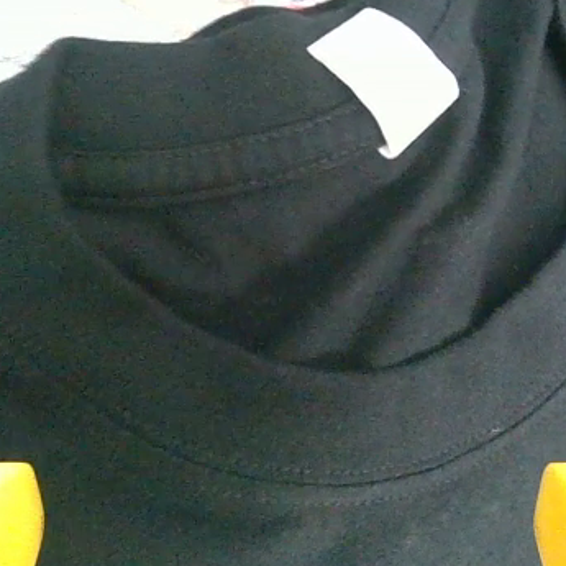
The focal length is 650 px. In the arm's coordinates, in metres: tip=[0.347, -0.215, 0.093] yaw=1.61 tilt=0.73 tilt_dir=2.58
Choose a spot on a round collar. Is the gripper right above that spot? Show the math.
Round collar: at (287, 407)
Spot straight below the gripper: (192, 455)
Error right in the image ≈ 0.020 m
Error up in the image ≈ 0.009 m
Image right, in the arm's axes = (cos(yaw), sin(yaw)) = (cos(1.61), sin(1.61)) = (-0.039, 0.999)
Image up, in the arm's axes = (-sin(yaw), cos(yaw)) = (-0.999, -0.039)
Move = error right × image right + error up × image up = 0.020 × (-0.039, 0.999) + 0.009 × (-0.999, -0.039) = (-0.010, 0.020) m
Goal = tip + move = (0.347, -0.215) + (-0.010, 0.020) = (0.337, -0.195) m
Distance to move = √((-0.010)² + 0.020²) = 0.022 m
Lined up (within 0.02 m)? 0.022 ≥ 0.02, so no
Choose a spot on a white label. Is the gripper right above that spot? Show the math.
White label: at (386, 82)
Spot straight below the gripper: (192, 455)
Error right in the image ≈ 0.033 m
Error up in the image ≈ 0.077 m
Image right, in the arm's axes = (cos(yaw), sin(yaw)) = (cos(1.61), sin(1.61)) = (-0.039, 0.999)
Image up, in the arm's axes = (-sin(yaw), cos(yaw)) = (-0.999, -0.039)
Move = error right × image right + error up × image up = 0.033 × (-0.039, 0.999) + 0.077 × (-0.999, -0.039) = (-0.078, 0.030) m
Goal = tip + move = (0.347, -0.215) + (-0.078, 0.030) = (0.269, -0.185) m
Distance to move = √((-0.078)² + 0.030²) = 0.084 m
Lined up (within 0.02 m)? 0.084 ≥ 0.02, so no
